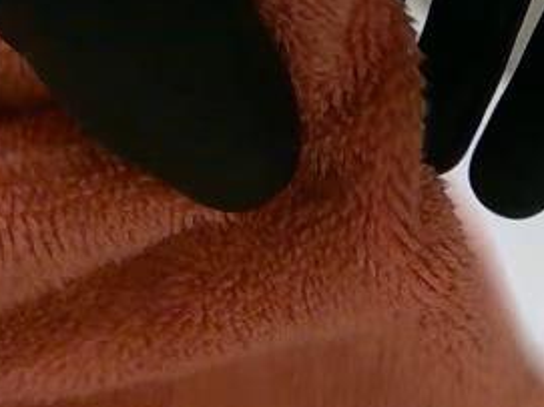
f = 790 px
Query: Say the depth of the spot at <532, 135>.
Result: 0.13 m
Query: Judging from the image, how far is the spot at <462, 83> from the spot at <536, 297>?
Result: 0.22 m
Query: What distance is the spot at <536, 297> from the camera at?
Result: 0.33 m
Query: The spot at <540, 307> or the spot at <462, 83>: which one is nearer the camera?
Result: the spot at <462, 83>
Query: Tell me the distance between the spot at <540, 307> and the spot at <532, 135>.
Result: 0.22 m
